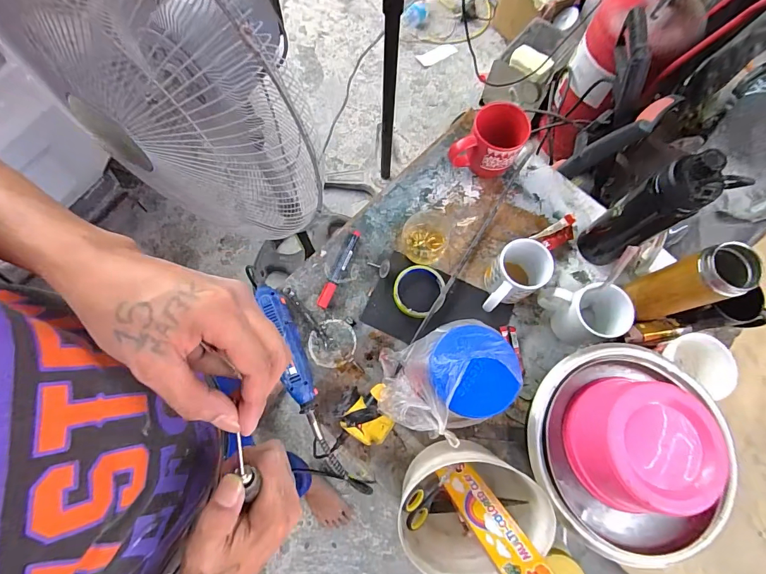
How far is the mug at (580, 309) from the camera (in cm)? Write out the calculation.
Edge pixels: (549, 318), (635, 309)
Actual size parallel to the image plane ≈ 13.6 cm
Size in pixels = √((635 - 549)² + (318 - 309)²) = 86 px
Focal length ≈ 390 px
Distance from the camera = focal length · actual size / size in pixels = 390 · 13.6 / 86 = 61.7 cm
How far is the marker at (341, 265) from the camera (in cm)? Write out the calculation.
Edge pixels: (358, 231), (321, 308)
Actual size parallel to the image plane ≈ 14.6 cm
Size in pixels = √((358 - 321)² + (308 - 231)²) = 85 px
Distance from the camera = focal length · actual size / size in pixels = 390 · 14.6 / 85 = 67.0 cm
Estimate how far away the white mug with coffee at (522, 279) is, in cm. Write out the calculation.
Edge pixels: (482, 306), (554, 261)
Actual size parallel to the image plane ≈ 13.7 cm
Size in pixels = √((554 - 482)² + (306 - 261)²) = 85 px
Distance from the camera = focal length · actual size / size in pixels = 390 · 13.7 / 85 = 62.9 cm
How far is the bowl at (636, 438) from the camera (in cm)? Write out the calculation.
Edge pixels: (563, 446), (728, 447)
Actual size parallel to the image plane ≈ 19.8 cm
Size in pixels = √((728 - 563)² + (447 - 446)²) = 165 px
Distance from the camera = focal length · actual size / size in pixels = 390 · 19.8 / 165 = 46.8 cm
